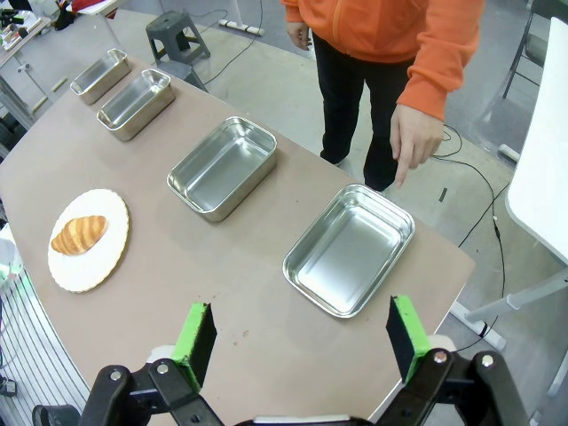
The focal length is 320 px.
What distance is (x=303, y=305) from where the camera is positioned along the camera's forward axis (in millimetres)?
468

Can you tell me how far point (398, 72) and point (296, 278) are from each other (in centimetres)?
67.7

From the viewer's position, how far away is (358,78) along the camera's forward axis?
3.403 feet

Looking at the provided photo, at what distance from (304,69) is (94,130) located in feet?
5.383

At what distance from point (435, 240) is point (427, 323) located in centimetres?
13.4

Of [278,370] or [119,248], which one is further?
[119,248]

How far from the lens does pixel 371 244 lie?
495 millimetres

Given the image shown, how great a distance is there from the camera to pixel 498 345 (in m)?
1.090

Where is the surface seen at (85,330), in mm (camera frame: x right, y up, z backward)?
(-368, -205, -489)

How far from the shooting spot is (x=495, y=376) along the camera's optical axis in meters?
0.075

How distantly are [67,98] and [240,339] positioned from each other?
92.7cm

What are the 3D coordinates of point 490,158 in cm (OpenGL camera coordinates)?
(114.2, 33.9, -150.6)

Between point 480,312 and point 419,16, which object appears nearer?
point 419,16

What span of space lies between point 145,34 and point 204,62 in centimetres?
108.2

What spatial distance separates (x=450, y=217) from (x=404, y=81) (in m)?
0.830

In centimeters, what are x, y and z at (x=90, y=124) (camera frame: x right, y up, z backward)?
(-51.9, 25.5, -72.7)

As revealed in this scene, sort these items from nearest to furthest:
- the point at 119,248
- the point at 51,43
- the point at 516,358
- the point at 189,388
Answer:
the point at 189,388
the point at 119,248
the point at 516,358
the point at 51,43

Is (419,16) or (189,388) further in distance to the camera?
(419,16)

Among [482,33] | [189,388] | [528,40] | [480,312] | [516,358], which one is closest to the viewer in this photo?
[189,388]

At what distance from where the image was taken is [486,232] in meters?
1.349

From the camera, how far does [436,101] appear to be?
0.462 m

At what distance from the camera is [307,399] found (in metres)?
0.406

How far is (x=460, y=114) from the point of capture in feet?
5.463
